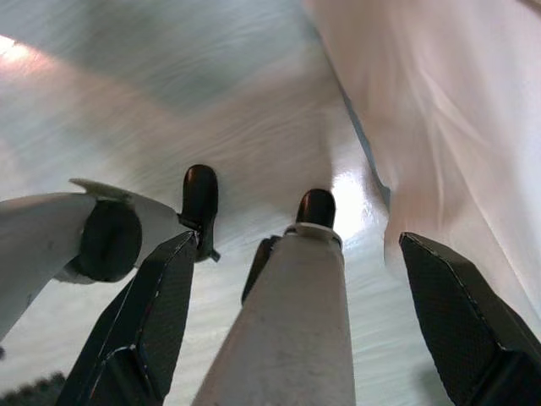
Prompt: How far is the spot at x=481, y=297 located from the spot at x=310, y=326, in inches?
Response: The distance is about 3.8 inches.

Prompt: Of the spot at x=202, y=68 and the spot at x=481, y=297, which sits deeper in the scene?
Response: The spot at x=202, y=68, by depth.

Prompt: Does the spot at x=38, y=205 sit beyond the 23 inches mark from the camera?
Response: no

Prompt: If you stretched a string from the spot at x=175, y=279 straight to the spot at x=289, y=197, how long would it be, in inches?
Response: Estimated: 20.6 inches.

